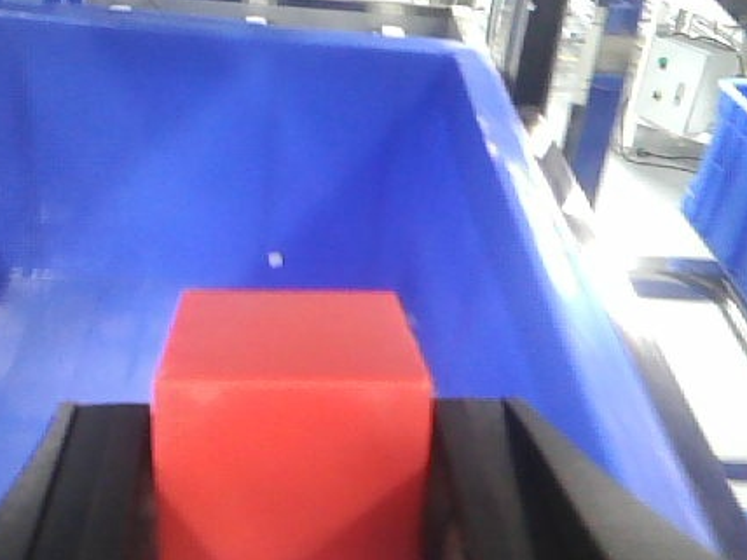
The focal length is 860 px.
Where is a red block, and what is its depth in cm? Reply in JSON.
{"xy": [294, 403], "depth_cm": 10.2}
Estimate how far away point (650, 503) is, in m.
0.215
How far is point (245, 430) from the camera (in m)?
0.103
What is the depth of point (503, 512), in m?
0.091
